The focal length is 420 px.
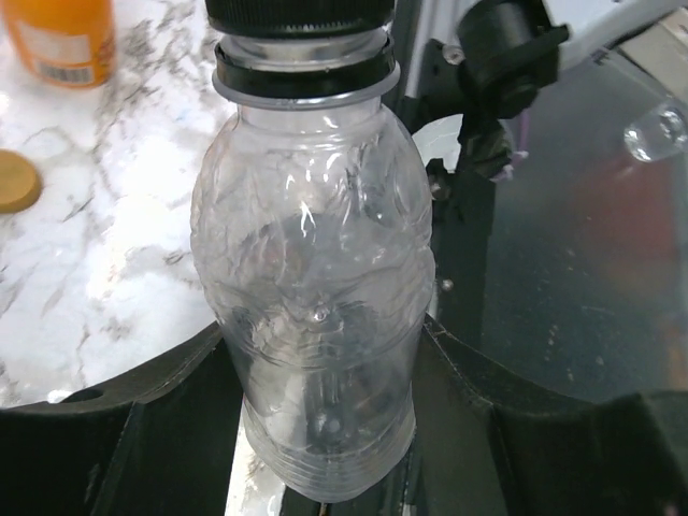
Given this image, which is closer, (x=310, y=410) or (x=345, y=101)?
(x=345, y=101)

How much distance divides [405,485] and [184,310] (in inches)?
8.68

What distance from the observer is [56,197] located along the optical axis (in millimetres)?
282

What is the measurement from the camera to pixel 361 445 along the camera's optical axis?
0.362 ft

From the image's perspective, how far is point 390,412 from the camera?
0.357 feet

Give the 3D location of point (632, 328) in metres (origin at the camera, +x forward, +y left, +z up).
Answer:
(0.508, -0.348, -0.080)

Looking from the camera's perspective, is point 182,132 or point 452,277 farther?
point 452,277

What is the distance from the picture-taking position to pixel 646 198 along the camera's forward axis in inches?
23.43

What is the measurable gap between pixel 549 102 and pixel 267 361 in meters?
0.593

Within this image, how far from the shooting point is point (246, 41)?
0.062 m

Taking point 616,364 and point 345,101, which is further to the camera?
point 616,364

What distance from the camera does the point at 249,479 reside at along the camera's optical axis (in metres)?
0.290

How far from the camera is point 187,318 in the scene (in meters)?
0.299

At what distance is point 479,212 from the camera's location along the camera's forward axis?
0.445 metres

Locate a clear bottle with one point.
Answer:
(317, 270)

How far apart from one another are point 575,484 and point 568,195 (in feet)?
1.799

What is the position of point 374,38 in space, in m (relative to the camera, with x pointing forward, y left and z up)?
(0.065, -0.004, 0.035)

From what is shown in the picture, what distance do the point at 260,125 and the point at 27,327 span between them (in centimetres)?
26.9
